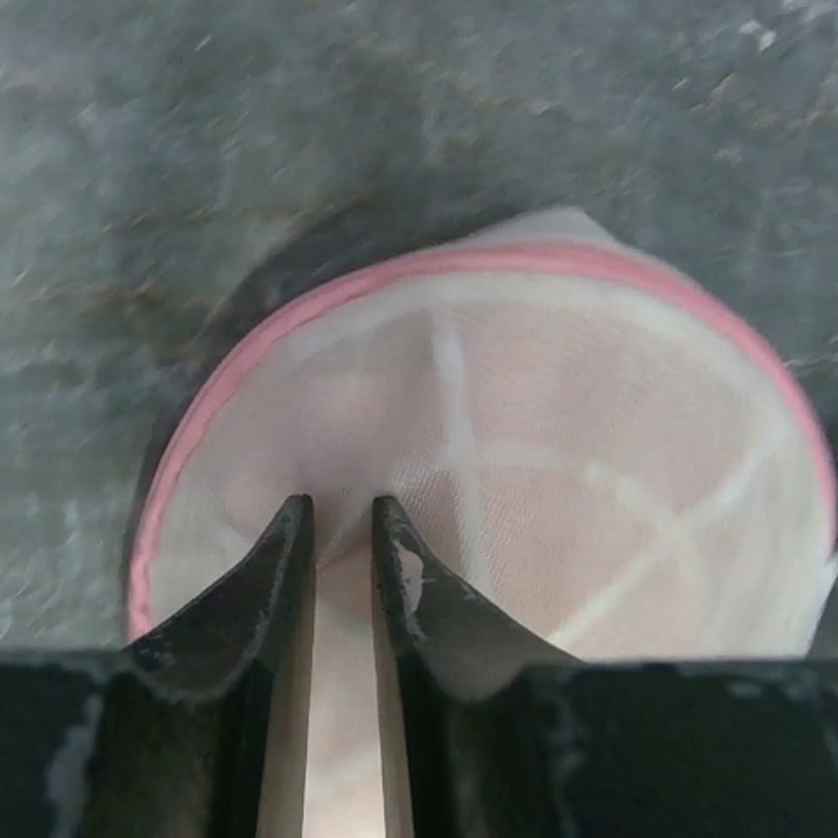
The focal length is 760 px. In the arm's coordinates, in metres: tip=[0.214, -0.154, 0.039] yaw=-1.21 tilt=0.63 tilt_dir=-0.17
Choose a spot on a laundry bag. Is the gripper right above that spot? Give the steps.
Laundry bag: pixel (578, 439)
Going straight down, the gripper lands at: (336, 507)
Offset right in the image ≈ 0.050 m
Offset up in the image ≈ 0.012 m
Image right, in the arm's axes = (cos(yaw), sin(yaw)) = (cos(-1.21), sin(-1.21)) = (0.353, -0.936)
Image up, in the arm's axes = (-sin(yaw), cos(yaw)) = (0.936, 0.353)
Move = offset right × image right + offset up × image up = 0.050 × (0.353, -0.936) + 0.012 × (0.936, 0.353) = (0.029, -0.043) m
Target = tip + move = (0.214, -0.154) + (0.029, -0.043) = (0.243, -0.197) m
Length of the move = √(0.029² + (-0.043)²) = 0.052 m
Lined up (within 0.02 m)? 0.052 ≥ 0.02, so no
